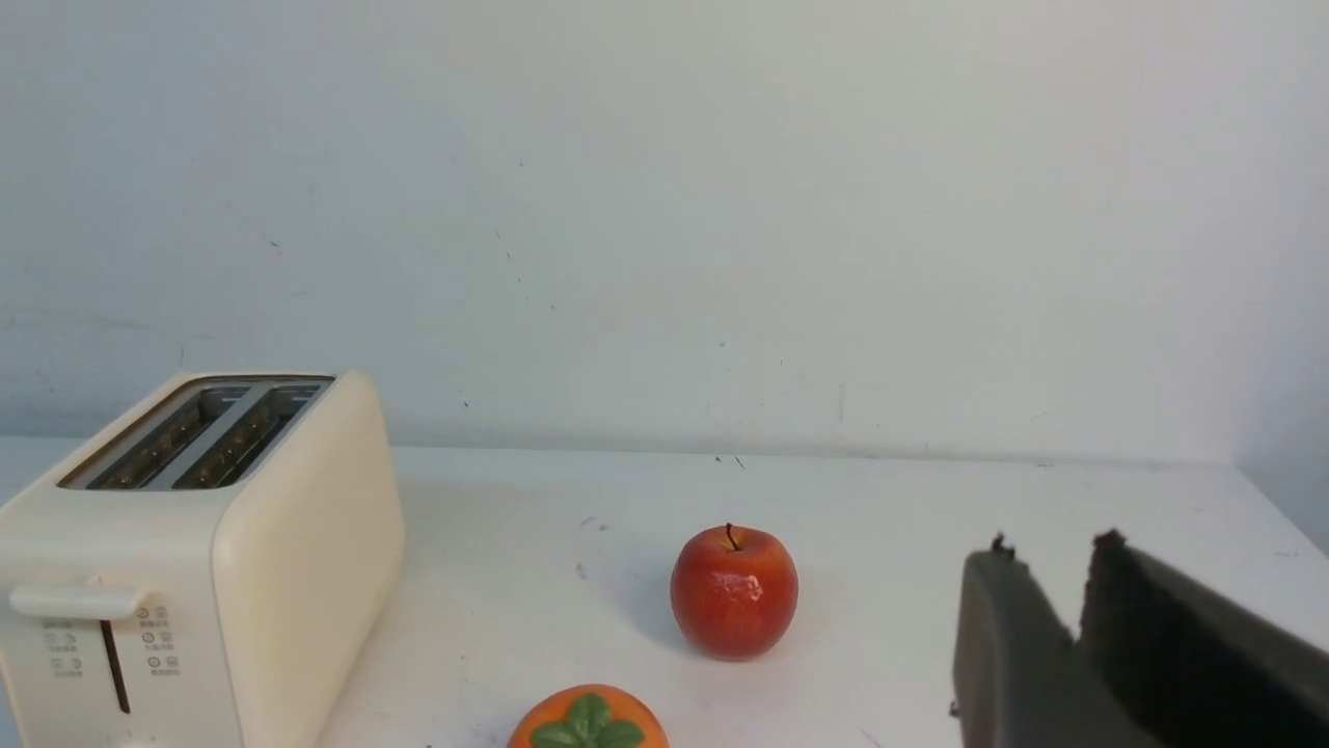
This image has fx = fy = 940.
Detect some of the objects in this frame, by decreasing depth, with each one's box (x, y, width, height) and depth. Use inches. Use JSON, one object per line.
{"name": "red apple", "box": [671, 524, 127, 137], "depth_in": 21.7}
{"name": "white toaster", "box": [0, 372, 404, 376], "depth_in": 16.2}

